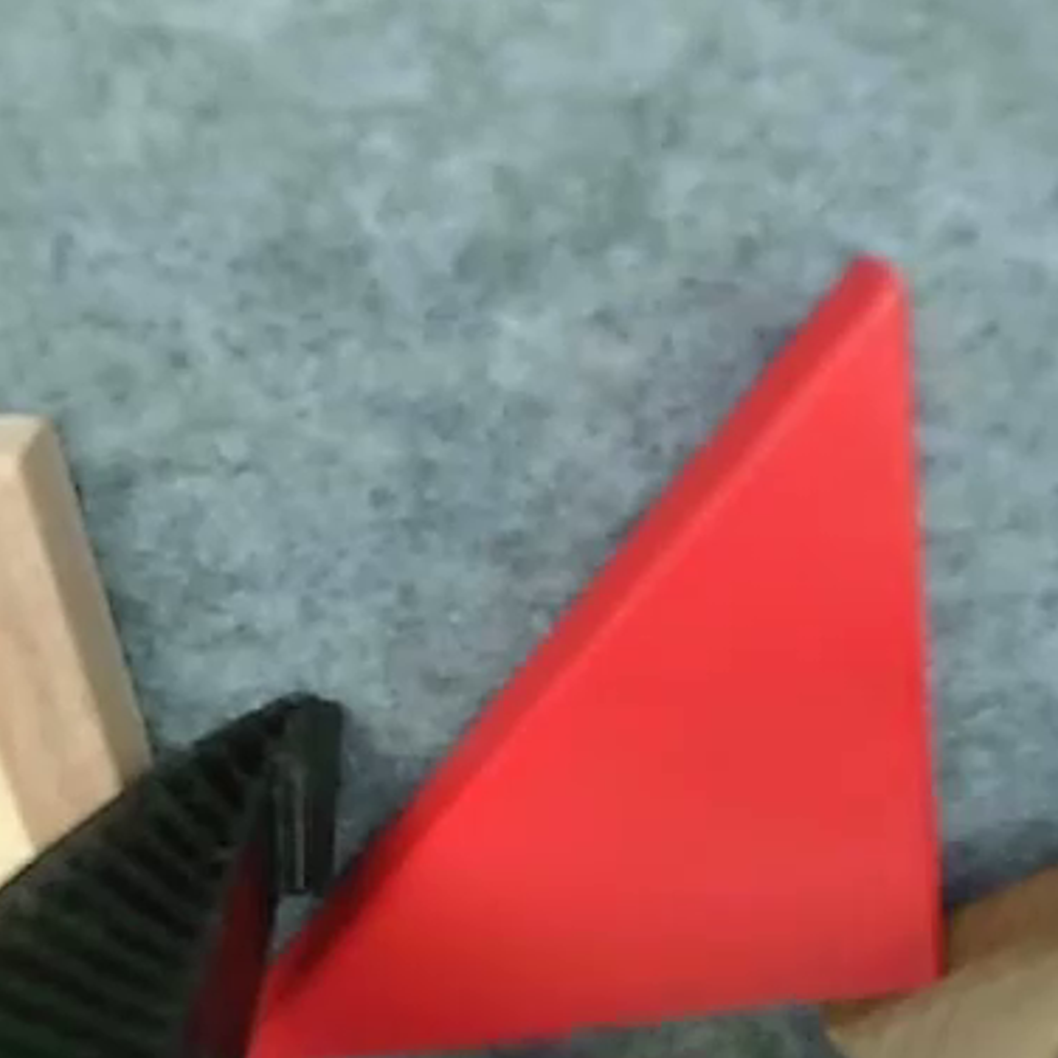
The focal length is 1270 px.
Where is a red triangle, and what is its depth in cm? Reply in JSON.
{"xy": [682, 820], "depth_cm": 10.7}
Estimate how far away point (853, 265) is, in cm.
9.5
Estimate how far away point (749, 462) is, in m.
0.093
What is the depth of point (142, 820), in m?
0.099
